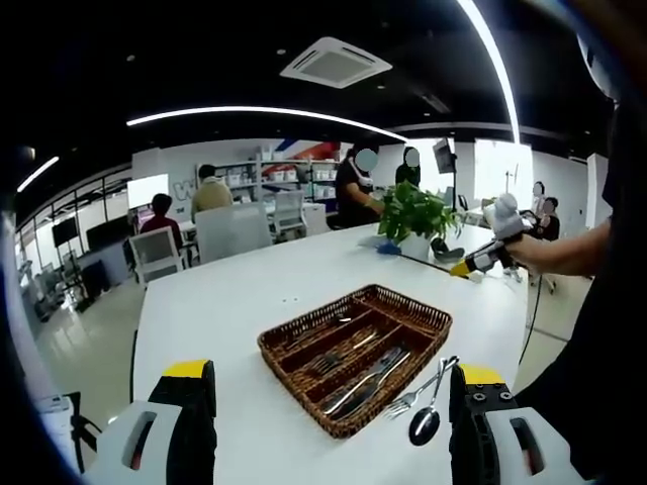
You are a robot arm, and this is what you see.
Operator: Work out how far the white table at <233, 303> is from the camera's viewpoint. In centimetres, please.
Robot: 58.8 cm.
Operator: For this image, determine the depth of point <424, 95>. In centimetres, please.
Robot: 261.6 cm.
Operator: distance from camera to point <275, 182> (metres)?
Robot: 4.474 m.
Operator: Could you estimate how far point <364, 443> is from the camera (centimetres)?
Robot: 22.4 cm.
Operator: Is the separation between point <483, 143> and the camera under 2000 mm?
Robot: No.
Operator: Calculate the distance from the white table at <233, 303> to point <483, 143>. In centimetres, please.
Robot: 581.9 cm.
